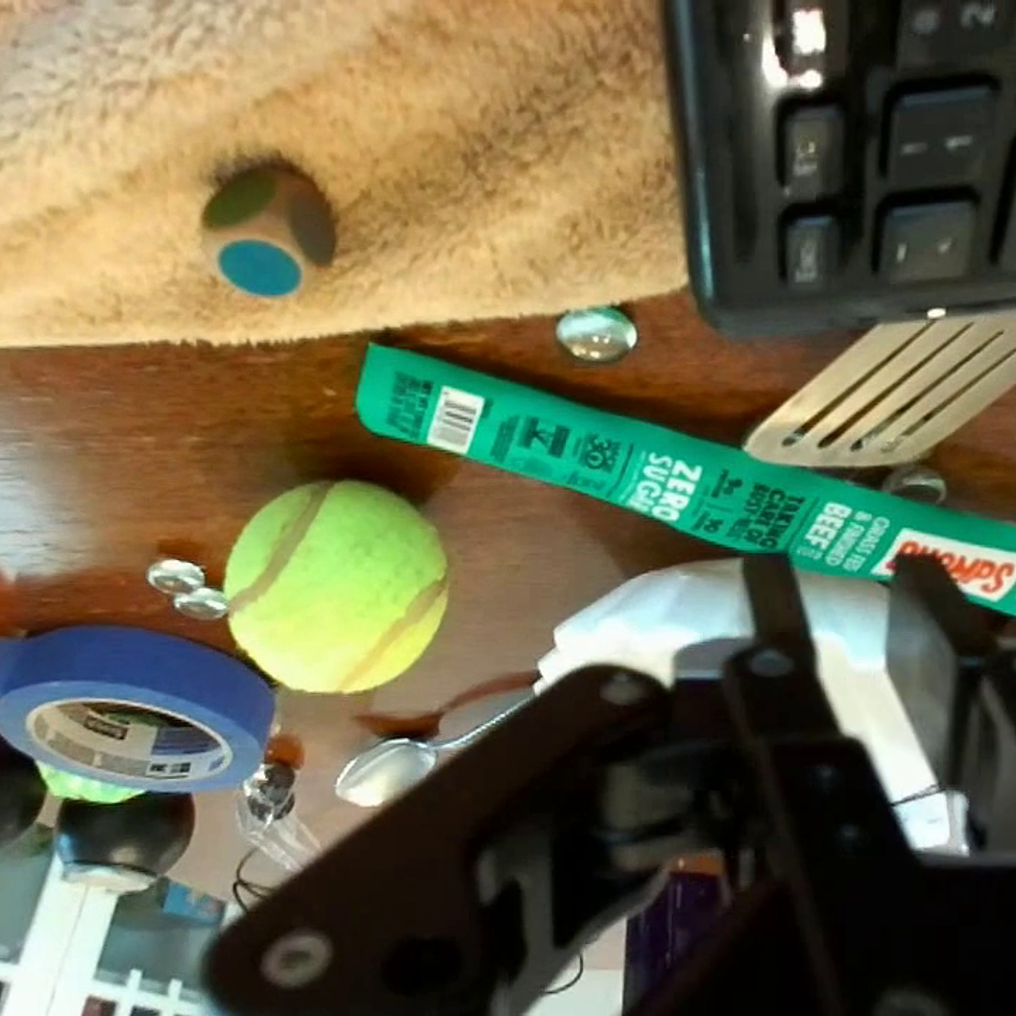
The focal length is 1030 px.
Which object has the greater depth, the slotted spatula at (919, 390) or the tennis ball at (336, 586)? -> tennis ball
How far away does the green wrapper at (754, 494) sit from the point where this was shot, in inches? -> 11.3
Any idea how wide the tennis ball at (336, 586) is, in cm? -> 6.3
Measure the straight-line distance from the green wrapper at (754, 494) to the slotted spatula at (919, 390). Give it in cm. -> 6.2
